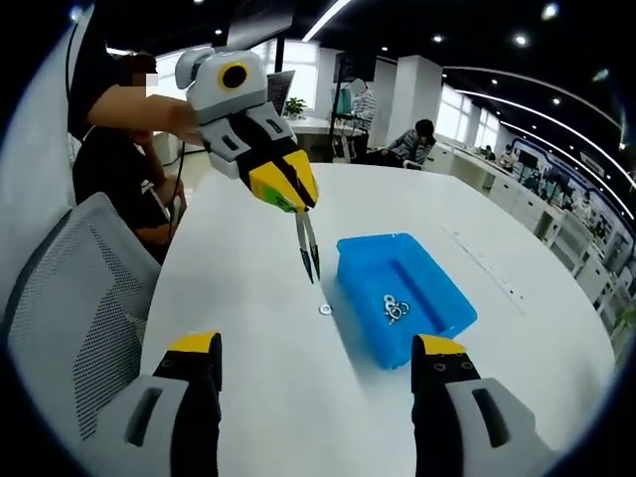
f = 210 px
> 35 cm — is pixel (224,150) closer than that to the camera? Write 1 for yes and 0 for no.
1
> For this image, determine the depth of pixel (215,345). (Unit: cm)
9.6 cm
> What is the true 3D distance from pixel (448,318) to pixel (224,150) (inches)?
12.0 in
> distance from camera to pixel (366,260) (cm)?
30.1 cm
